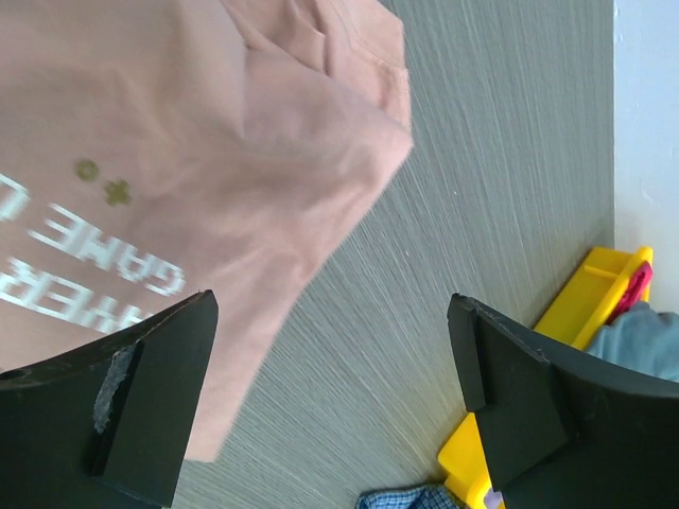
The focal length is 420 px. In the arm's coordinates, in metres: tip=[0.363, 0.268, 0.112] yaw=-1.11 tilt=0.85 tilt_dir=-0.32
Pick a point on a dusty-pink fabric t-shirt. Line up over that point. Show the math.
Dusty-pink fabric t-shirt: pixel (194, 145)
Going straight down, the gripper lands at: (226, 246)
Offset right in the picture ≈ -0.011 m
Offset up in the picture ≈ 0.051 m
Picture right, in the arm's axes = (cos(yaw), sin(yaw)) = (cos(-1.11), sin(-1.11)) = (0.445, -0.896)
Picture up, in the arm's axes = (-sin(yaw), cos(yaw)) = (0.896, 0.445)
Move = offset right × picture right + offset up × picture up = -0.011 × (0.445, -0.896) + 0.051 × (0.896, 0.445) = (0.041, 0.033) m
New position = tip + move = (0.363, 0.268) + (0.041, 0.033) = (0.404, 0.301) m
Length of the move = √(0.041² + 0.033²) = 0.053 m
Lined up already (within 0.02 m)? 0.053 ≥ 0.02, so no
